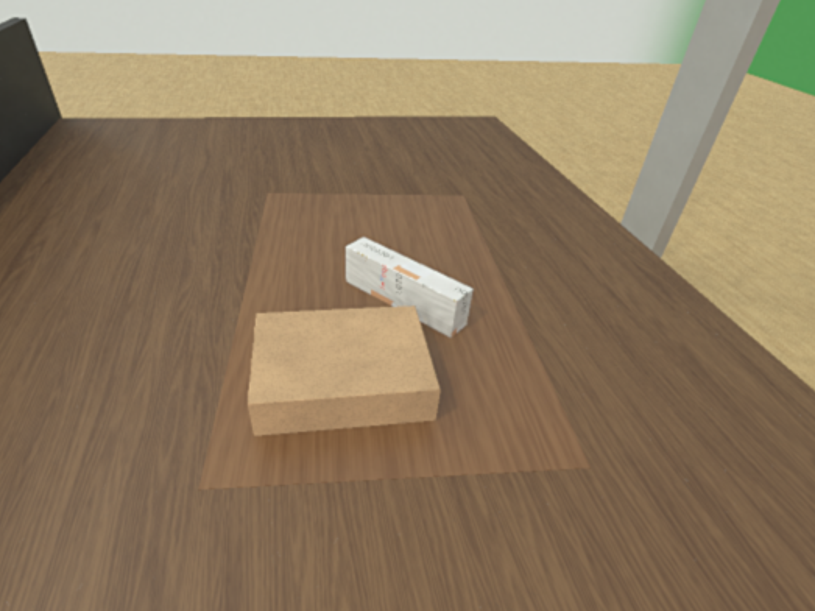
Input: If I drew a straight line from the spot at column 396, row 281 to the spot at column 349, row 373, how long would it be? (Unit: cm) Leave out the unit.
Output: 15.3
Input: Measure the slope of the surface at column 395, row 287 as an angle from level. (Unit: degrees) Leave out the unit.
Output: 90
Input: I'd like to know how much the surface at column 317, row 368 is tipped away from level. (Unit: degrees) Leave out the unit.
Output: 0
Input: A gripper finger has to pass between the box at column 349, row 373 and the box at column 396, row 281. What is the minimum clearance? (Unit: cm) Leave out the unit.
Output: 2.5
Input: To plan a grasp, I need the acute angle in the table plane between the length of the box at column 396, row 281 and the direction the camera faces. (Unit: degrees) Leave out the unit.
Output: 54
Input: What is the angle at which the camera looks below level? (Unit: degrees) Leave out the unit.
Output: 36
